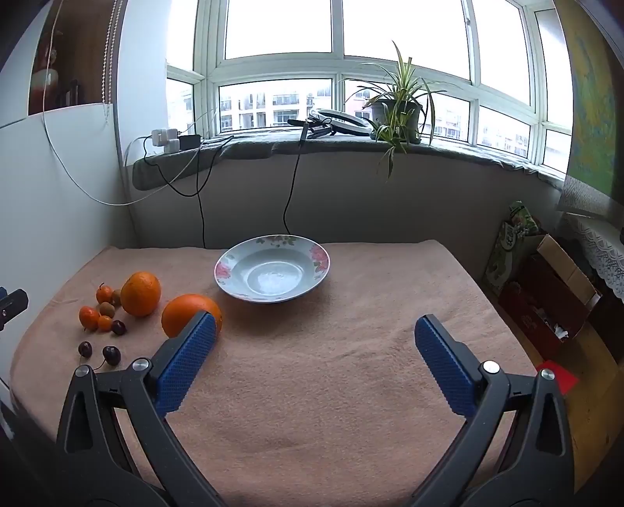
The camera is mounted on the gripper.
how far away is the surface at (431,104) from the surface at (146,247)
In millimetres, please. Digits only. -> 895
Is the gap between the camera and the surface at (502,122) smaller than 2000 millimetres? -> Yes.
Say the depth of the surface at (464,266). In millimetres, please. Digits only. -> 699
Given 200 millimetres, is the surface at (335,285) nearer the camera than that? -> No.
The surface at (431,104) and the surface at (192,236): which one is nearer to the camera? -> surface at (431,104)
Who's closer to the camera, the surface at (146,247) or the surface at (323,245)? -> surface at (323,245)
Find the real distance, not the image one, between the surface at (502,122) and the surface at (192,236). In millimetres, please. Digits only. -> 1937
